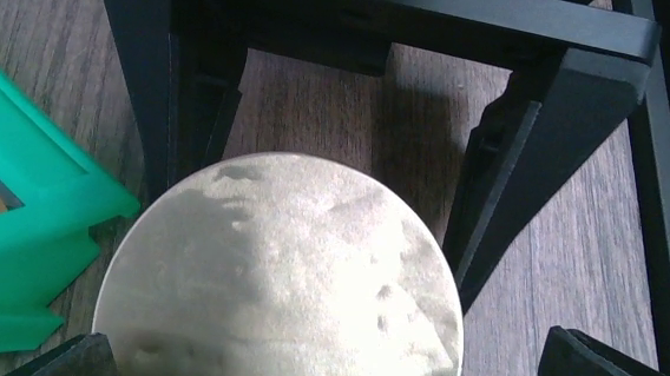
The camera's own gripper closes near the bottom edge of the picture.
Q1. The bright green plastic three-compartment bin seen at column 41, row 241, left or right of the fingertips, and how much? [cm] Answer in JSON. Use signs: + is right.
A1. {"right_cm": -7.8}

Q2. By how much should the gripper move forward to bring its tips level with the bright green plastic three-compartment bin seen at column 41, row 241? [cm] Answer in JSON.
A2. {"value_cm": 3.6}

